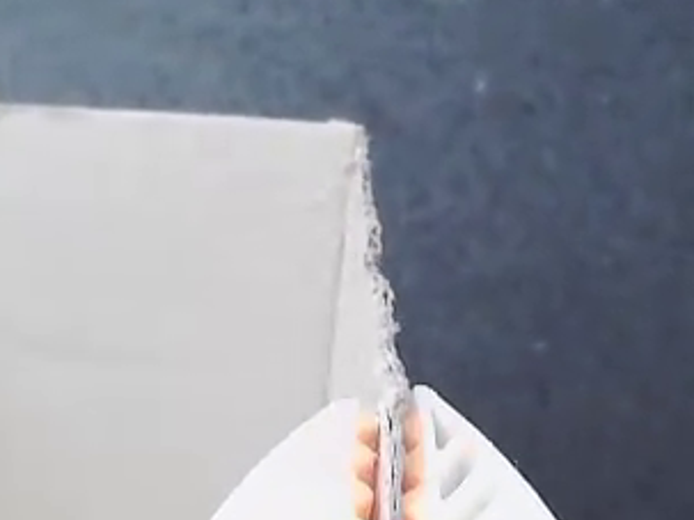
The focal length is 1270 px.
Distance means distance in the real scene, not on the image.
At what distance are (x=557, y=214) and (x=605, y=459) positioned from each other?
6.3 centimetres

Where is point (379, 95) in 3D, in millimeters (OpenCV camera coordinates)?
(9, -44, 337)

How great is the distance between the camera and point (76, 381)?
7.91 inches

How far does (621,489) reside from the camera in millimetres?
277

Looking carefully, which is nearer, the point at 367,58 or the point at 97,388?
the point at 97,388

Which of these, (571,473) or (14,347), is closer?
(14,347)

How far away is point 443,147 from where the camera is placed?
0.325 metres

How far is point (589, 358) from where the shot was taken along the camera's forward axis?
291 mm

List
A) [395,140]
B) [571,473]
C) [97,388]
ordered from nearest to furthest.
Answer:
[97,388] < [571,473] < [395,140]

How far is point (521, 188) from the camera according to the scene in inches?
12.35

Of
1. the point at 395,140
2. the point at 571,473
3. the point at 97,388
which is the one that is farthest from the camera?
the point at 395,140

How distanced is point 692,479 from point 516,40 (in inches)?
5.00

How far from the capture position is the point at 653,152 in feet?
1.004

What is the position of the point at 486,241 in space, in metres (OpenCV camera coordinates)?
(0.034, -0.004, 0.311)

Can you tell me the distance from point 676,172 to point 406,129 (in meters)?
0.072

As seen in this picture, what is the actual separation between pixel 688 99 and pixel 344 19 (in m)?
0.100

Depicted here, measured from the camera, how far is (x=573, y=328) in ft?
0.969

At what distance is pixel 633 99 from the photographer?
0.314 meters

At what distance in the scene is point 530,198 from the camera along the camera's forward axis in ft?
1.023

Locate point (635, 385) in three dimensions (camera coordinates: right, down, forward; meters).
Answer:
(0.066, 0.029, 0.285)

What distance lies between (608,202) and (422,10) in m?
0.080

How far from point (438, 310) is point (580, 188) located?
4.6cm
